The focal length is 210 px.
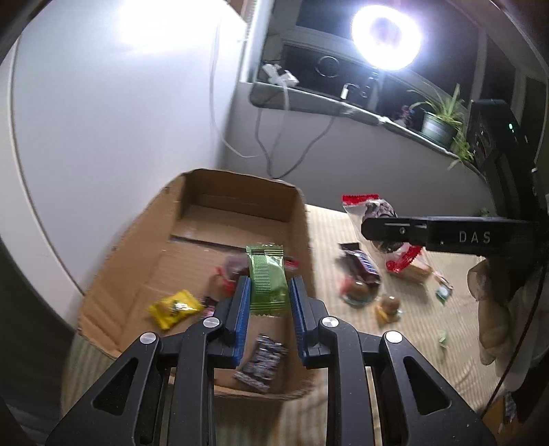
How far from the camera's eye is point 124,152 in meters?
0.190

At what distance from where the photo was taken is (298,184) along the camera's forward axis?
71.3cm

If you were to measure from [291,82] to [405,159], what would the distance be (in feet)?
1.541

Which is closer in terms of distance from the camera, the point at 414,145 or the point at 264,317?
the point at 264,317

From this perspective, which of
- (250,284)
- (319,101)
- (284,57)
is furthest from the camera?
(284,57)

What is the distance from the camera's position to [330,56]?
980 millimetres

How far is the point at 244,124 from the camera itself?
60.1cm

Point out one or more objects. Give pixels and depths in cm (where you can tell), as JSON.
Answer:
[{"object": "dark wrapper", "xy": [262, 364], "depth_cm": 14.5}, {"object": "striped tablecloth", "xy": [422, 329], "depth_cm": 20.4}, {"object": "open cardboard box", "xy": [236, 206], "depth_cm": 31.4}, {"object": "green snack packet", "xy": [267, 281], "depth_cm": 12.1}, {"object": "window ledge", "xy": [326, 103]}, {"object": "yellow packet", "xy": [173, 307], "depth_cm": 16.8}]

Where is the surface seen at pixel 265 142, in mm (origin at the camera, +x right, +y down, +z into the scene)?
(-15, -272, 630)

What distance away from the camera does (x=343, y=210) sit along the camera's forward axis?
75.4 cm

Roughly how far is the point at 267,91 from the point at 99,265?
597mm

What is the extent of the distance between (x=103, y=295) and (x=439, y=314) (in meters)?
0.411

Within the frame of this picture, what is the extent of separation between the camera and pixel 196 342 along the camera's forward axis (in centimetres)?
6.6

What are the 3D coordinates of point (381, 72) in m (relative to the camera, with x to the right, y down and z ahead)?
(0.719, -1.008, 0.944)

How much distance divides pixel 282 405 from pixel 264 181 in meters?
0.267

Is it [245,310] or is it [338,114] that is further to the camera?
[338,114]

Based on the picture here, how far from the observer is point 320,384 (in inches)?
5.82

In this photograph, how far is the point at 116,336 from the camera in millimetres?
131
